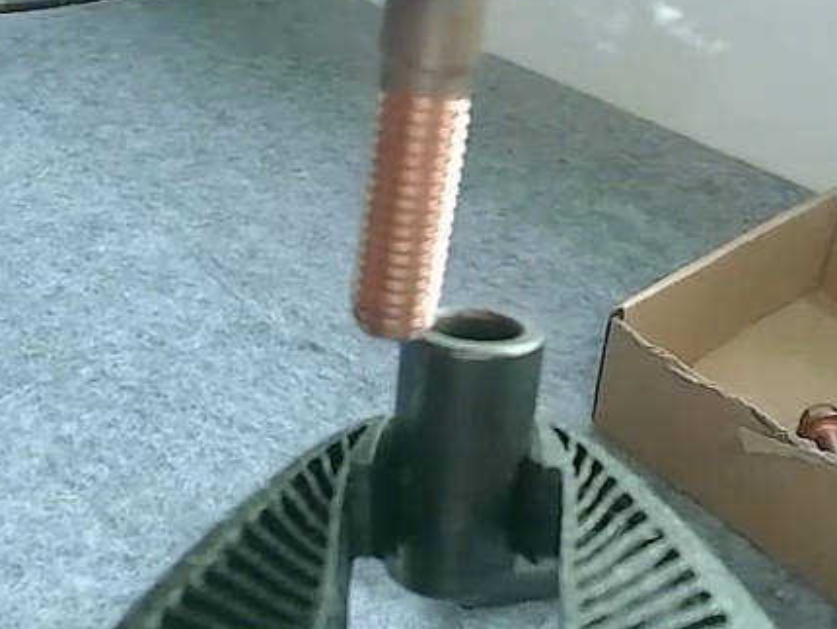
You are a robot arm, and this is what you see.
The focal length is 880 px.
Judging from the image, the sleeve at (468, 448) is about 38 millimeters long.
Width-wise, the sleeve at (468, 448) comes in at 21 millimeters.
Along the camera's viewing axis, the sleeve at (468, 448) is 108 millimeters out.
